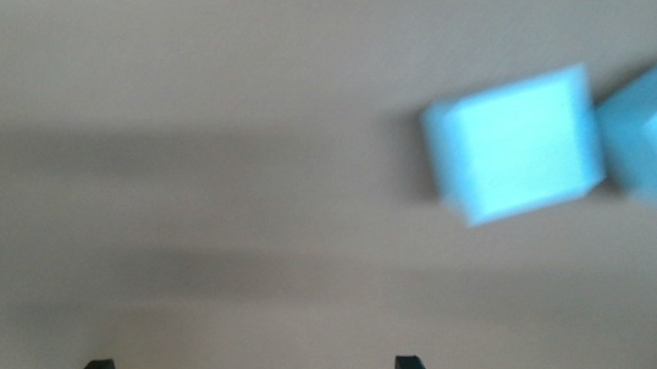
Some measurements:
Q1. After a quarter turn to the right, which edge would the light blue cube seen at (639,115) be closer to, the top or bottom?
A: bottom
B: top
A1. A

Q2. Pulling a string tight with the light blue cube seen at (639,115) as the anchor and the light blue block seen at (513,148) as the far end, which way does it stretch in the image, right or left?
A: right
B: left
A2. B

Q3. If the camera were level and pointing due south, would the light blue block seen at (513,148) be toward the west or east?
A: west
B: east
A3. A

